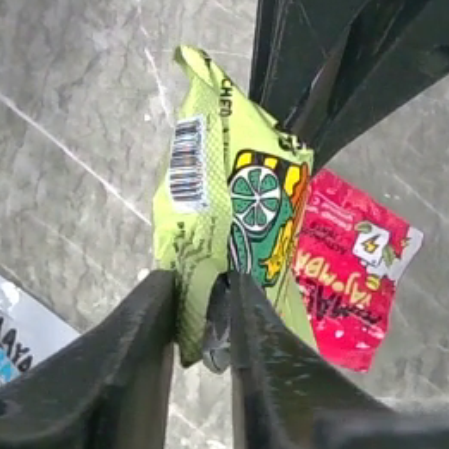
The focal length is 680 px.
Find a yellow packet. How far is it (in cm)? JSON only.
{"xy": [233, 193], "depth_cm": 15.2}
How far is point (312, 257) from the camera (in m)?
0.412
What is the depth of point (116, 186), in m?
0.405
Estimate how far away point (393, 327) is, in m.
0.423
